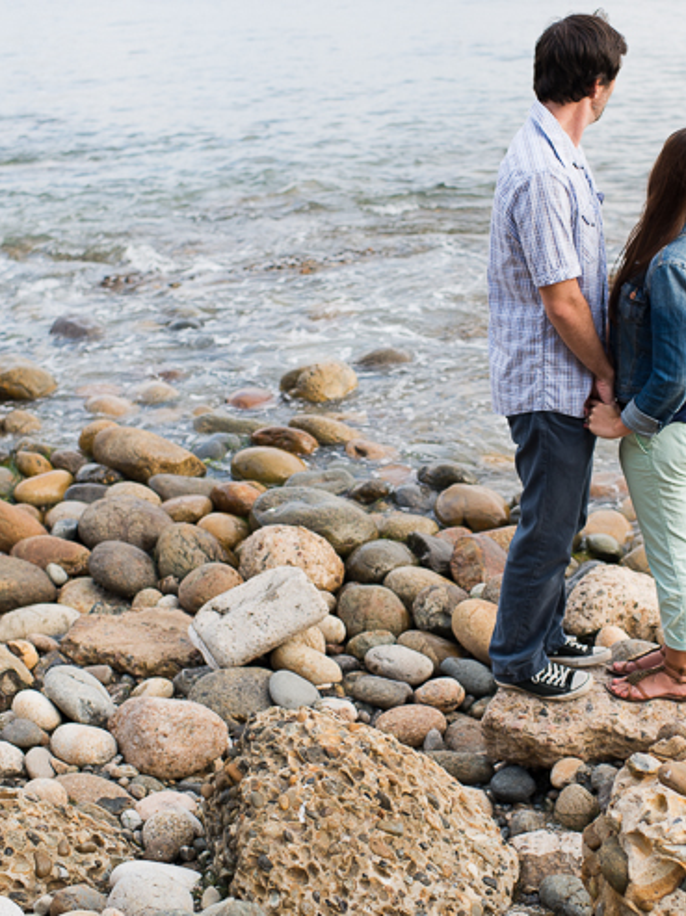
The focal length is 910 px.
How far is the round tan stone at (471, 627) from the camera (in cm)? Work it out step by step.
Edges: (478, 598), (478, 660)
True span ≈ 30.7 cm
Span in pixels = 660 - 598 = 62 px
Distance = focal length × true span / span in pixels = 910 × 30.7 / 62 = 450.6 cm
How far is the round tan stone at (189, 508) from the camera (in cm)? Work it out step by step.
Edges: (160, 506), (213, 506)
True span ≈ 34.5 cm
Span in pixels = 213 - 160 = 53 px
Distance = focal length × true span / span in pixels = 910 × 34.5 / 53 = 592.4 cm
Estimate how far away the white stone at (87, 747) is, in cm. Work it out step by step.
Edges: (50, 739), (117, 751)
True span ≈ 26.2 cm
Span in pixels = √((117 - 50)² + (751 - 739)²) = 68 px
Distance = focal length × true span / span in pixels = 910 × 26.2 / 68 = 350.6 cm
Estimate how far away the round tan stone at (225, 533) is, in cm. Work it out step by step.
Edges: (208, 513), (241, 541)
True span ≈ 26.6 cm
Span in pixels = √((241 - 208)² + (541 - 513)²) = 43 px
Distance = focal length × true span / span in pixels = 910 × 26.6 / 43 = 562.9 cm
